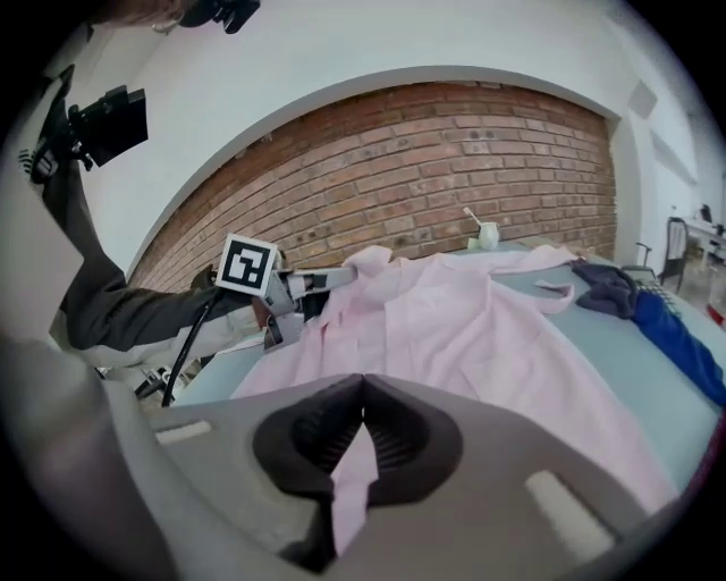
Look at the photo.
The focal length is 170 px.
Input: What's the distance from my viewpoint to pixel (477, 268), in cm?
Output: About 38.6 cm from the camera.
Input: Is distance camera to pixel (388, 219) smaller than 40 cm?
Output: no
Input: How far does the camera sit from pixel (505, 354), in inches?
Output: The depth is 6.9 in.
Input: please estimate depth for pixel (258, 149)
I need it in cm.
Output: About 53.5 cm from the camera.
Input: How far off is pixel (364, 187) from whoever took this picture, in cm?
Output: Approximately 58.3 cm.
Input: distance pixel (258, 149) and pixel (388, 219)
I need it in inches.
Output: About 25.2 in.
